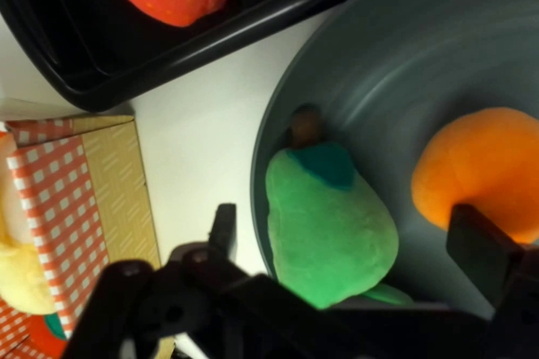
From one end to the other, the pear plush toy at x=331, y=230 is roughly 7 centimetres.
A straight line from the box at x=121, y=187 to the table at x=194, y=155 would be 5 centimetres long.
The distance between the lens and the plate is 16 centimetres.
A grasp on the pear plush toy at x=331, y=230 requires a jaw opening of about 5 centimetres.
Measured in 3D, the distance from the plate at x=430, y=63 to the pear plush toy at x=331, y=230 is 8 centimetres.
